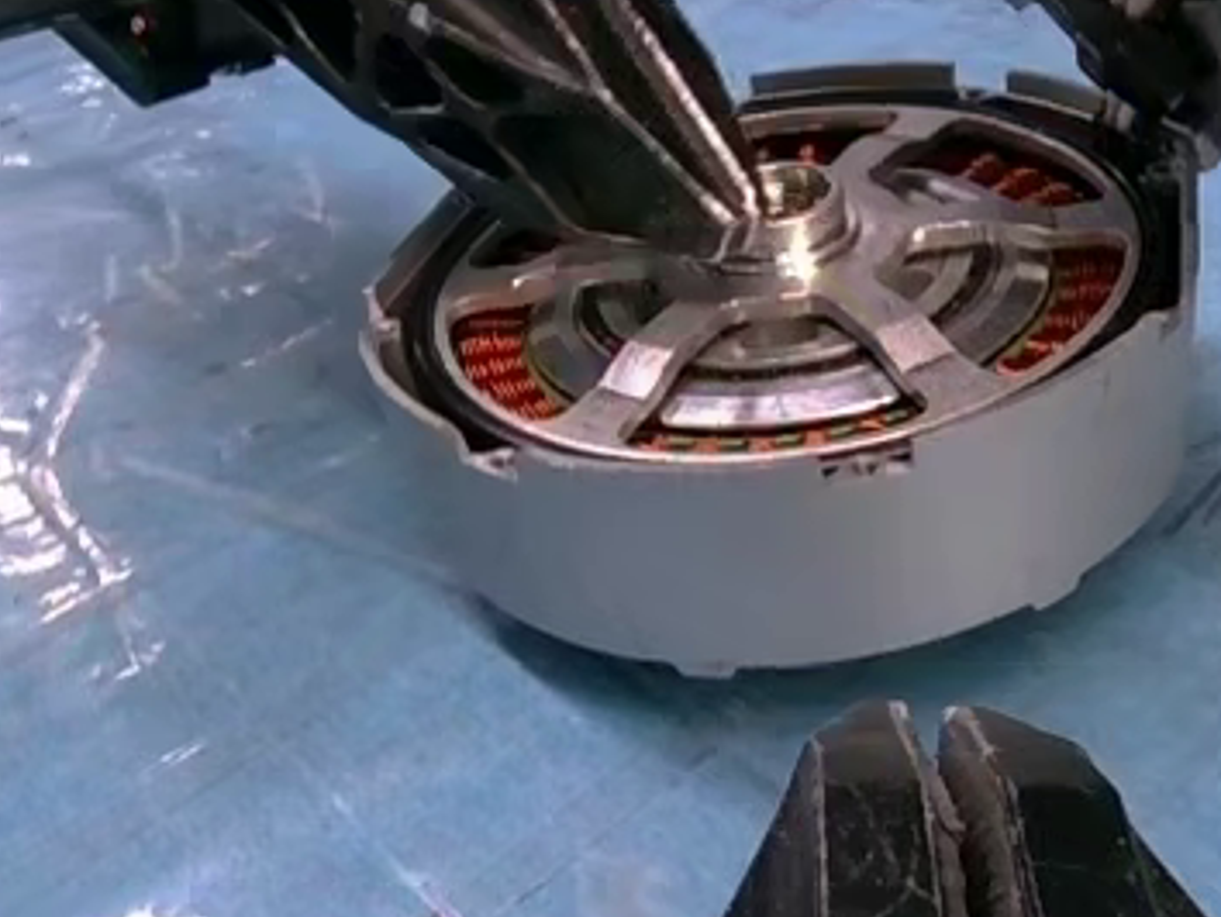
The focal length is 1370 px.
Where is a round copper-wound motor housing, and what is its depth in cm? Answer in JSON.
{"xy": [850, 439], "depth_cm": 12.4}
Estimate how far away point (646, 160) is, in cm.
13.8
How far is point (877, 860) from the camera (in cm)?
7.4
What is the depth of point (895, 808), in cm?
7.8
